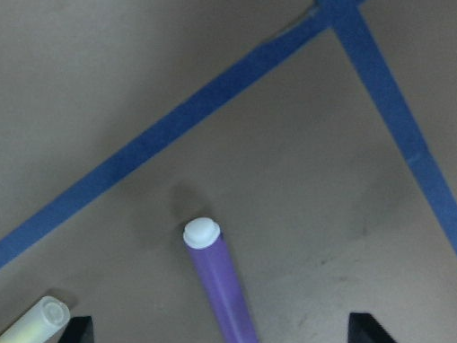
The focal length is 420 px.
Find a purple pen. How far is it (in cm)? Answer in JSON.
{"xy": [202, 235], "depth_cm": 16.3}
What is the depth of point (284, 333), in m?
0.21
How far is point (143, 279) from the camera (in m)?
0.19
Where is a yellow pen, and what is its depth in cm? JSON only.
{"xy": [46, 318], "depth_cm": 17.6}
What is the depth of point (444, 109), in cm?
15.9
